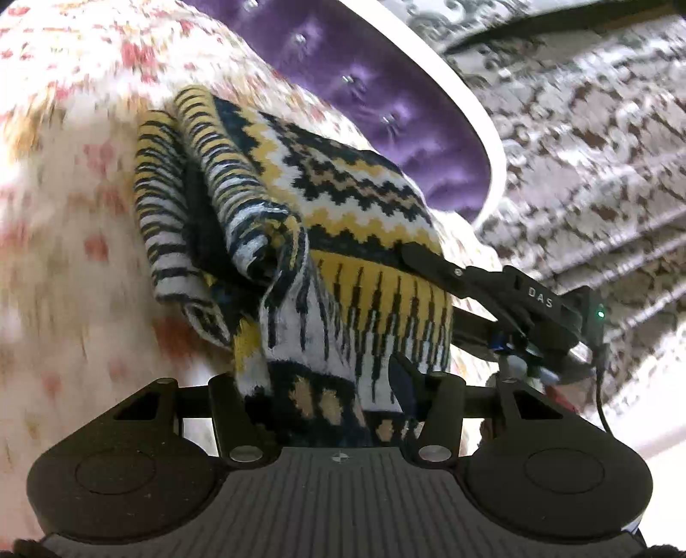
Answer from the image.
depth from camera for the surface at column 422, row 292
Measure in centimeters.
Roughly 19.1 cm from the viewpoint.

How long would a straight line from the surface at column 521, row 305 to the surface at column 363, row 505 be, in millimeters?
It comes to 173 mm.

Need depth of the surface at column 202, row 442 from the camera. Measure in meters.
About 0.114 m.

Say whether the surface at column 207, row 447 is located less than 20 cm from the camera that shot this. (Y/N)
Y.

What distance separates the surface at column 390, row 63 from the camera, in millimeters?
Its depth is about 373 mm.

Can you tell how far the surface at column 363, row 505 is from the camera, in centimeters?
The surface at column 363, row 505 sits about 4.7 cm away.

